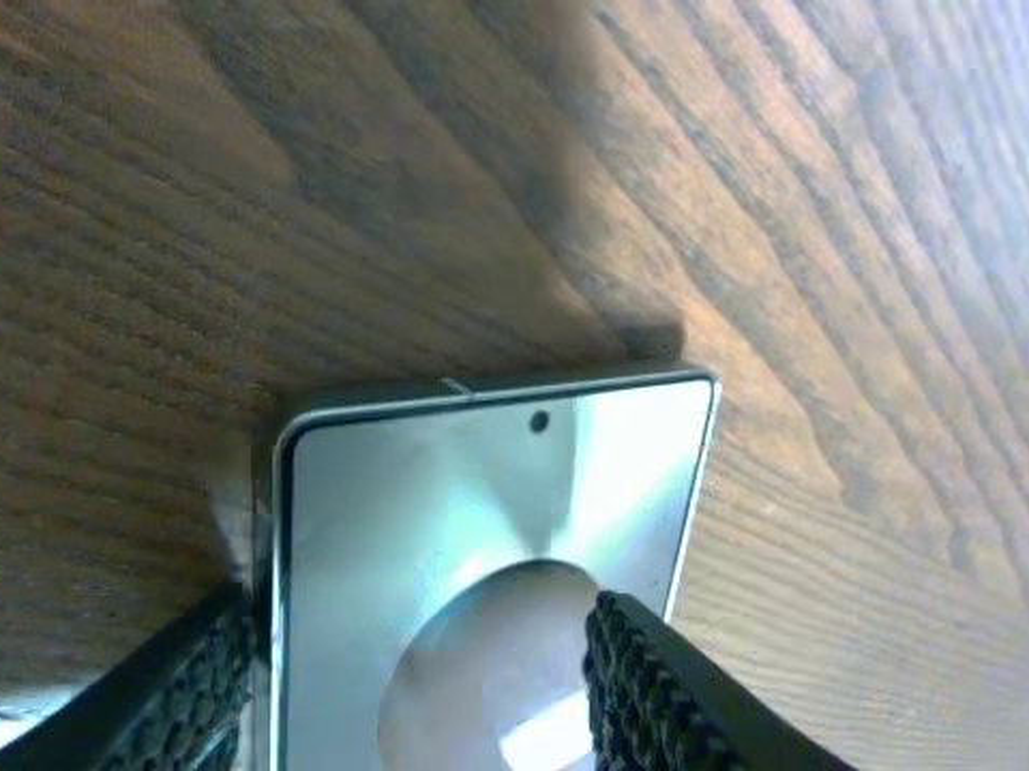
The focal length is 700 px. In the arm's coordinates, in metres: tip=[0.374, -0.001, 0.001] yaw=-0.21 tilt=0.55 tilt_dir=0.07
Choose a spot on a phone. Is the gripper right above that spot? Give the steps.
Phone: pixel (479, 482)
Where the gripper would land: (391, 609)
Error right in the picture: about 0.014 m
Error up in the picture: about 0.017 m
Picture right, in the arm's axes = (cos(yaw), sin(yaw)) = (cos(-0.21), sin(-0.21)) = (0.978, -0.208)
Picture up, in the arm's axes = (-sin(yaw), cos(yaw)) = (0.208, 0.978)
Move = error right * picture right + error up * picture up = 0.014 * (0.978, -0.208) + 0.017 * (0.208, 0.978) = (0.017, 0.014) m
Target = tip + move = (0.374, -0.001) + (0.017, 0.014) = (0.391, 0.013) m
Length of the move = sqrt(0.017^2 + 0.014^2) = 0.022 m
Lined up (within 0.02 m)? 0.022 >= 0.02, so no
